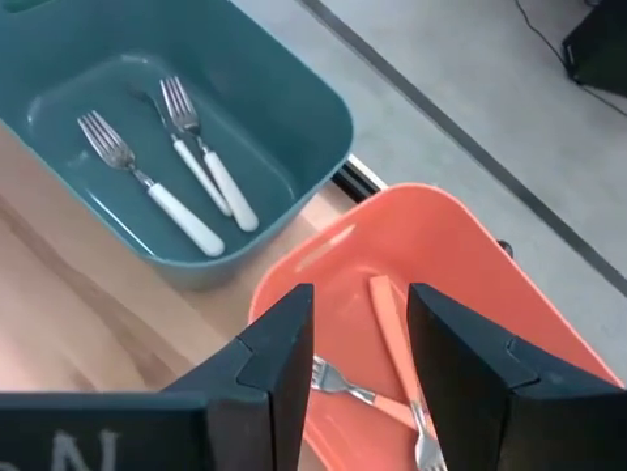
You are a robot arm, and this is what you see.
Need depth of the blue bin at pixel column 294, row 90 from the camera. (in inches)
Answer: roughly 14 in
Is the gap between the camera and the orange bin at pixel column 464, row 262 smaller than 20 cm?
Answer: no
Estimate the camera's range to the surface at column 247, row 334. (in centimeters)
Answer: roughly 8 cm
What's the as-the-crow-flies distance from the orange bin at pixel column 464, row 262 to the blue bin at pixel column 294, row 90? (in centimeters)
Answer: roughly 20 cm
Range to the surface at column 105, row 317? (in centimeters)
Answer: roughly 34 cm
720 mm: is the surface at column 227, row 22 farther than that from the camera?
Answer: no
